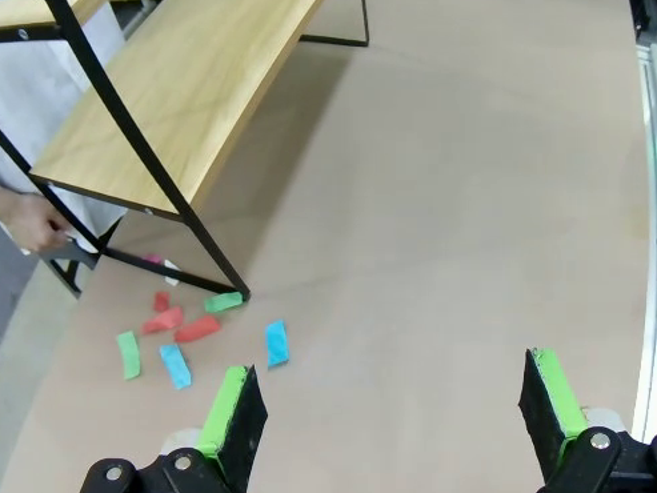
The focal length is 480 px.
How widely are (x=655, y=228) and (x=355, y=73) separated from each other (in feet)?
1.62

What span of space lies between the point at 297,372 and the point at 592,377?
0.910 feet

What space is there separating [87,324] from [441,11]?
657 millimetres

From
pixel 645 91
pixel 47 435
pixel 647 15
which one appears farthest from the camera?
pixel 647 15

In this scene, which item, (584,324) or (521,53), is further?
(521,53)

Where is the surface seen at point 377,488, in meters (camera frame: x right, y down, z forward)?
(0.040, 0.210, 0.382)

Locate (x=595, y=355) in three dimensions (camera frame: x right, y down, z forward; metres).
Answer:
(0.250, 0.106, 0.403)

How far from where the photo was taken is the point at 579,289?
1.430ft

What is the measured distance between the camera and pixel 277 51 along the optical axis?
1.389 ft

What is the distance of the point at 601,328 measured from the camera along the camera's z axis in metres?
0.41

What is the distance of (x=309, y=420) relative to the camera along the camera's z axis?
0.42m

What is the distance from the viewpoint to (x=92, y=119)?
42.1 cm

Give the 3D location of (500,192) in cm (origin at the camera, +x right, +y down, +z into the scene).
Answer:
(18.7, -5.8, 50.2)

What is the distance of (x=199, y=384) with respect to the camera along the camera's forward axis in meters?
0.45

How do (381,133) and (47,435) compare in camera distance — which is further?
(381,133)

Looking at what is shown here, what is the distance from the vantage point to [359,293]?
472mm

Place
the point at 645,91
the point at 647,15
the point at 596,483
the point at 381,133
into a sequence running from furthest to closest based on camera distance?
the point at 647,15 > the point at 645,91 > the point at 381,133 > the point at 596,483

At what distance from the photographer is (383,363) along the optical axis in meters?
0.43

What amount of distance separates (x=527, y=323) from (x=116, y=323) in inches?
16.81

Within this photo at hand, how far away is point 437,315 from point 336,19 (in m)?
0.49

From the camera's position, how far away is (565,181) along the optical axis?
495 mm

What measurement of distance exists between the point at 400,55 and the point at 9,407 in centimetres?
168.7

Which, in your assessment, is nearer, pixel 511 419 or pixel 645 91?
pixel 511 419
